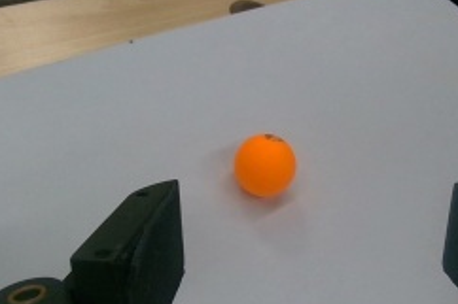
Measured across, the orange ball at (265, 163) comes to 3.8 centimeters.
